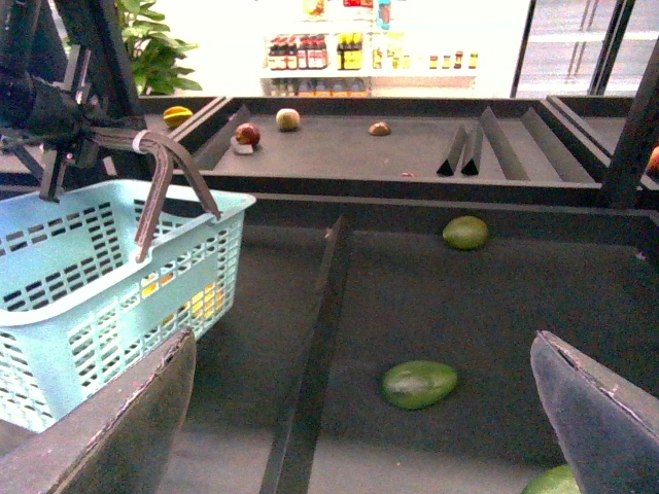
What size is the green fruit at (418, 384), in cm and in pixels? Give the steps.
Physical size ≈ 9.6 cm
Opposite edges: (382, 384), (455, 384)
Apparent size = 455 − 382 = 73 px
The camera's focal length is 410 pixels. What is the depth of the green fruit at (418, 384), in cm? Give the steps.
Depth = focal length × physical size ÷ apparent size = 410 × 9.6 ÷ 73 = 53.9 cm
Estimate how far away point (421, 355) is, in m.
0.612
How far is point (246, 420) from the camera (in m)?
0.528
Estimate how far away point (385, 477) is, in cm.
47.0
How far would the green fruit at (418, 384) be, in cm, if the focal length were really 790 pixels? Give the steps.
Depth = focal length × physical size ÷ apparent size = 790 × 9.6 ÷ 73 = 103.9 cm
